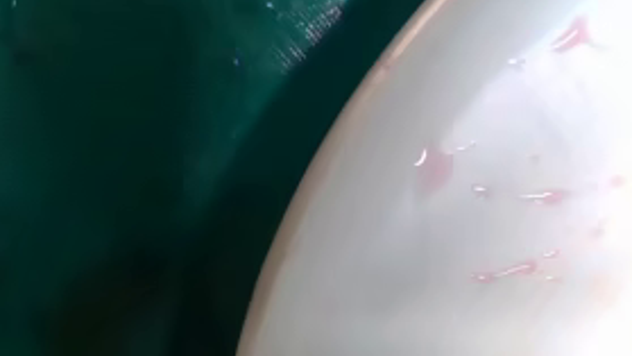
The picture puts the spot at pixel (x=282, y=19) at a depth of 9.0 cm.
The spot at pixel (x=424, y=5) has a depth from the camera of 8.8 cm.
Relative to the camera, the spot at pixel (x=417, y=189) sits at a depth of 9.3 cm.
